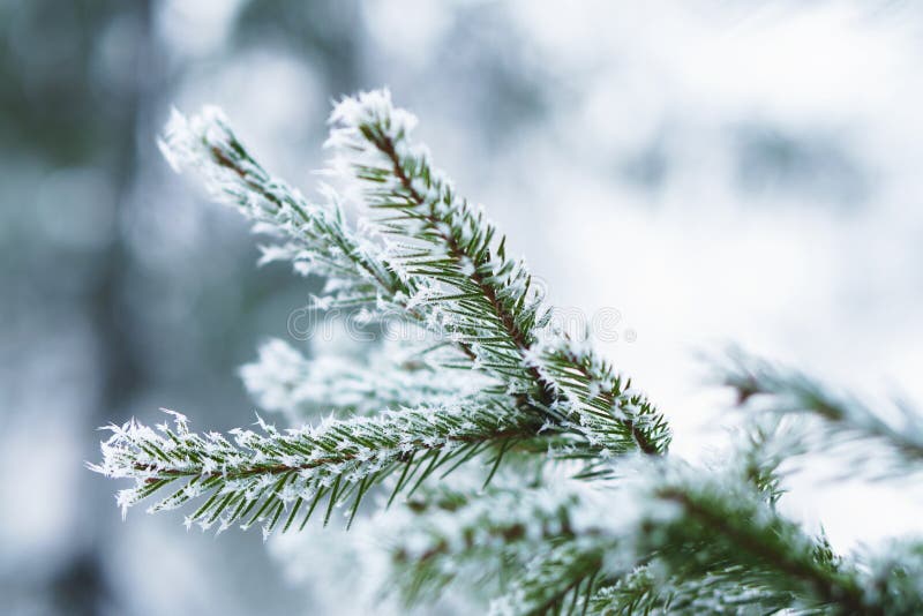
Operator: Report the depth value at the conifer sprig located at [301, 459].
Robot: ~19.4 centimetres.
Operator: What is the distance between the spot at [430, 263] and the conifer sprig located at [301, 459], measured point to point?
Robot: ~5.3 centimetres.
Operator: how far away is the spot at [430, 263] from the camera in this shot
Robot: ~18.9 centimetres.
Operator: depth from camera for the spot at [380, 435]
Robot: ~19.7 centimetres.
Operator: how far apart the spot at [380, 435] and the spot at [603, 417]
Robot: ~5.1 centimetres.
